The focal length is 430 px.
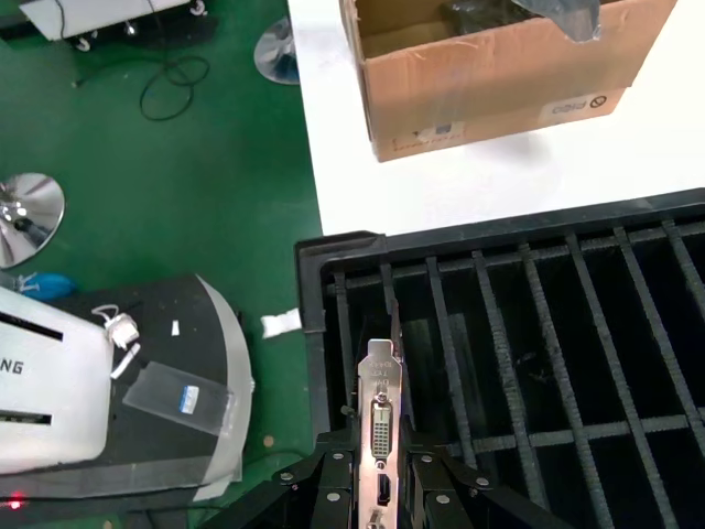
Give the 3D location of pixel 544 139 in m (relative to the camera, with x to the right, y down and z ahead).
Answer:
(0.244, -0.164, 0.551)

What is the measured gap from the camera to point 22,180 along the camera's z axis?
1.60 metres

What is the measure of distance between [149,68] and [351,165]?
1591 millimetres

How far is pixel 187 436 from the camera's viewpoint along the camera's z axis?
0.88 m

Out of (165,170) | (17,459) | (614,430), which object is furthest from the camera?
(165,170)

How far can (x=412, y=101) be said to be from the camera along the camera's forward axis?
0.48 meters

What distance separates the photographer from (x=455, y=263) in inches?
14.30

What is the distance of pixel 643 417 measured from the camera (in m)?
0.33

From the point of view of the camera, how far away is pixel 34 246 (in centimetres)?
146.9

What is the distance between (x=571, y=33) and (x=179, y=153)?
1.47 m

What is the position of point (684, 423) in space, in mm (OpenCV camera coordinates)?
(230, 109, 298)

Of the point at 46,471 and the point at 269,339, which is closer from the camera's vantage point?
the point at 46,471

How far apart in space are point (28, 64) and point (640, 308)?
95.58 inches

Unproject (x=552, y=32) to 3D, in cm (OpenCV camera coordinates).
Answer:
(19.4, -23.1, 42.0)

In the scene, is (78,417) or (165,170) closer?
(78,417)

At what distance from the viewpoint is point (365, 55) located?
0.66 meters

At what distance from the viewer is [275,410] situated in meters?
1.14

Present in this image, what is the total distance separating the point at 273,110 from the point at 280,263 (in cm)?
61.9

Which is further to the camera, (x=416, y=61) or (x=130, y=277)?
(x=130, y=277)

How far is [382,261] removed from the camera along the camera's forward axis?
0.36 m

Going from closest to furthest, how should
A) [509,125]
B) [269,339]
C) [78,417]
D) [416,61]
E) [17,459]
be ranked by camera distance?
[416,61] → [509,125] → [17,459] → [78,417] → [269,339]

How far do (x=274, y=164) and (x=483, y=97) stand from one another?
42.51 inches

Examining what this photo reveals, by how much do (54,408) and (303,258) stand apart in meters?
0.71
